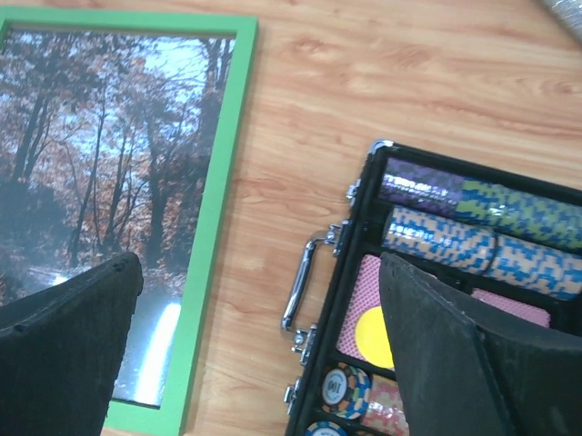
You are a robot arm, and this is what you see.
Which of the surface at 231,44 and the surface at 291,255 is the camera farther from?
Comparing the surface at 231,44 with the surface at 291,255, the object at greater depth is the surface at 231,44.
Camera-wise, the surface at 545,277 or the surface at 420,414, which is closer?
Weighing the surface at 545,277 against the surface at 420,414 for camera distance, the nearer is the surface at 420,414.
which of the surface at 190,297 and the surface at 296,124 does the camera see from farther away
In terms of distance to the camera, between the surface at 190,297 and the surface at 296,124 the larger belongs to the surface at 296,124.
So how far away from us is the surface at 268,192 in this picture? A rough figure will do.
From the lens, the surface at 268,192 is about 398 mm away.
